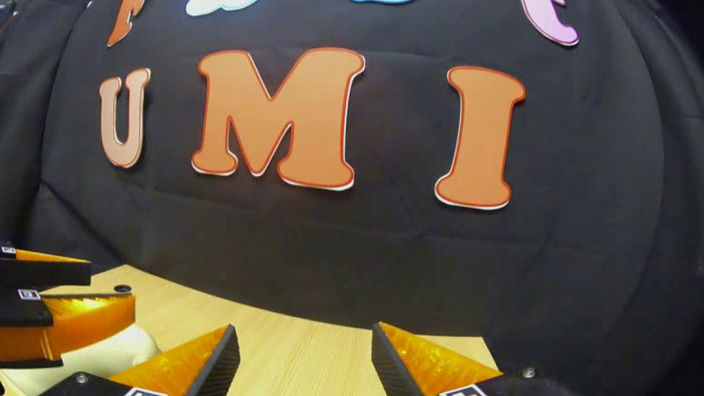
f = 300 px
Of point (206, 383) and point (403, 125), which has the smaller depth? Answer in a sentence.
Point (206, 383) sits closer.

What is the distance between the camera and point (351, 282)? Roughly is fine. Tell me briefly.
About 599mm.

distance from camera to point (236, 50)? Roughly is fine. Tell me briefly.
About 517mm.

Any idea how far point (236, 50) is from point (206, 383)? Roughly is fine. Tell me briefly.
Best guess: 656mm.

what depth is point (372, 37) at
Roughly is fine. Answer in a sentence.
It's 481mm away.

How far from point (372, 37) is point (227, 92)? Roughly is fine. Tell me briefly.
~325mm

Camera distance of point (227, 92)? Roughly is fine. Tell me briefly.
Somewhere near 530mm.

